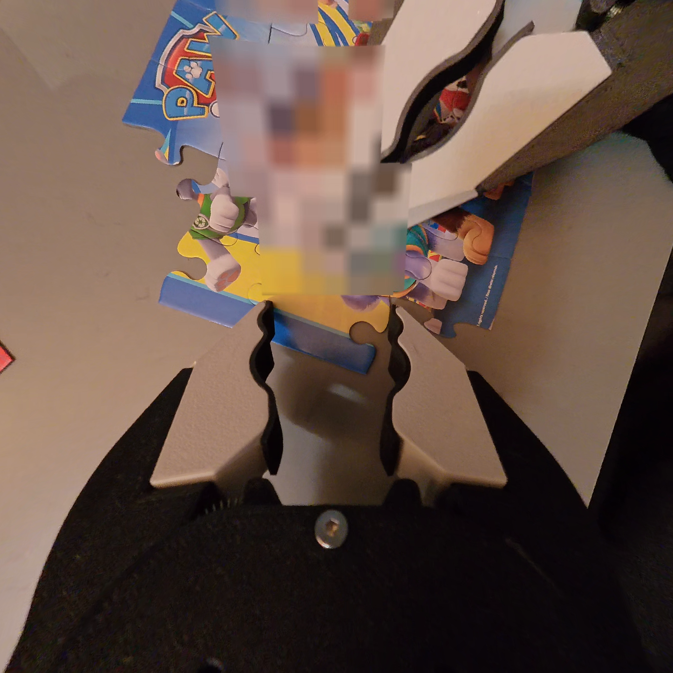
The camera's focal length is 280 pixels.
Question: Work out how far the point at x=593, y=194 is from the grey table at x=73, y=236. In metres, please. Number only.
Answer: 0.295

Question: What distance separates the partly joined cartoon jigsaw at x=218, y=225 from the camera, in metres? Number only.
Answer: 0.157

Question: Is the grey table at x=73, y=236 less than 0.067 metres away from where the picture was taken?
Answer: nope

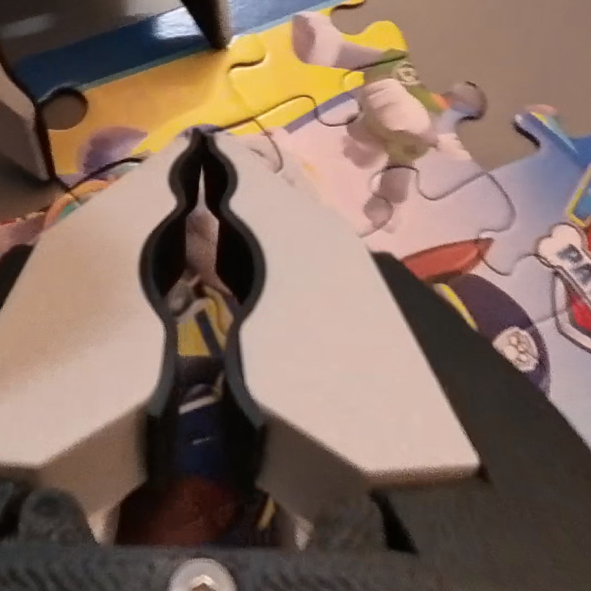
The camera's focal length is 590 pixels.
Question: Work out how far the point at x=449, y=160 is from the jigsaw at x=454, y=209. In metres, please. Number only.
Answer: 0.016

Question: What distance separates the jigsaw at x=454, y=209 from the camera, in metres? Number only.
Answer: 0.182

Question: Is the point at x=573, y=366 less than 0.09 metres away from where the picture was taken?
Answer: nope

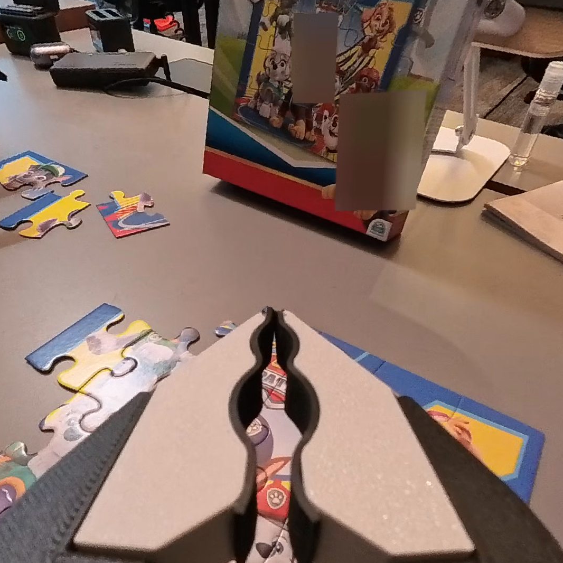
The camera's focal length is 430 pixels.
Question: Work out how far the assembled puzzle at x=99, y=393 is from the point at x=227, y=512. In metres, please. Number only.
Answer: 0.185

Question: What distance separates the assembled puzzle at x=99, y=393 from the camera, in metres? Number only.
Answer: 0.222

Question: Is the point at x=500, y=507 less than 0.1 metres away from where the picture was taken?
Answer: yep

